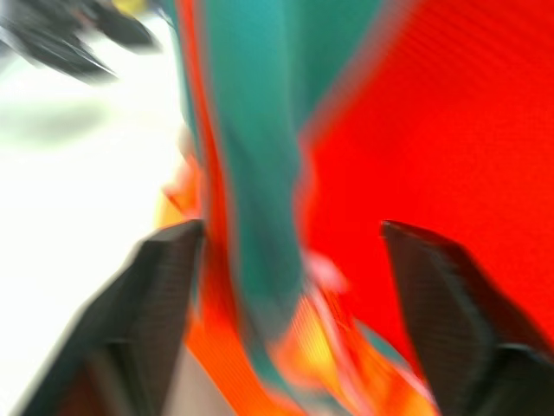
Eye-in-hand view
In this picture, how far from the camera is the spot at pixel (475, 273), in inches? 2.6 inches
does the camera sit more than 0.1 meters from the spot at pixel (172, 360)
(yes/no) No
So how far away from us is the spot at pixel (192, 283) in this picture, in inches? 3.4 inches
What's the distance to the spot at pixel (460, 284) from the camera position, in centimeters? 6.5 centimeters
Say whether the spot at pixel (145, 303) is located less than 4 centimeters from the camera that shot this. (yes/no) No
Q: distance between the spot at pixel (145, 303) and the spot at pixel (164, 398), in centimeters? 2.7 centimeters
